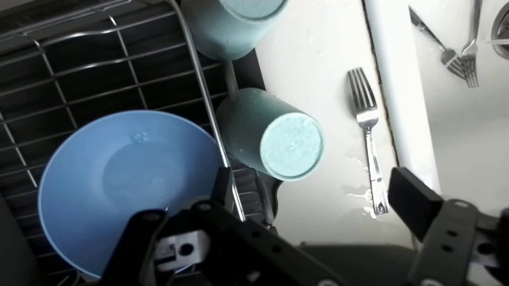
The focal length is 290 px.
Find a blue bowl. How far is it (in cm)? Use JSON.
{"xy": [136, 163], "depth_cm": 32.5}
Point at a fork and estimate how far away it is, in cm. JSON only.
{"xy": [364, 101], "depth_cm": 35.5}
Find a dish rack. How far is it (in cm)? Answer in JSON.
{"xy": [105, 60], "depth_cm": 32.8}
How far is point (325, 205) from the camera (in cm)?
40.9
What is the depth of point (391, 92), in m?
0.357
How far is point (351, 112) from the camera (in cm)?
37.1
